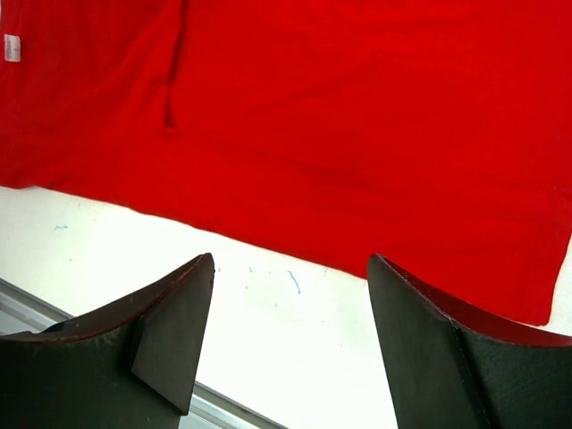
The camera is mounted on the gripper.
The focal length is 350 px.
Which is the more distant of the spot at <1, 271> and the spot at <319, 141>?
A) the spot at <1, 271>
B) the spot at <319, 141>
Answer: A
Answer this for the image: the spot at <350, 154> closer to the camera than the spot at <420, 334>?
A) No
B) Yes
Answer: A
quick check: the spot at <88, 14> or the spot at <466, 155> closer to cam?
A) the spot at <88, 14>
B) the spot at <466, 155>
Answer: B
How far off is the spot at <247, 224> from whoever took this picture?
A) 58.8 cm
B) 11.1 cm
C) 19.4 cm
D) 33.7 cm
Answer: D
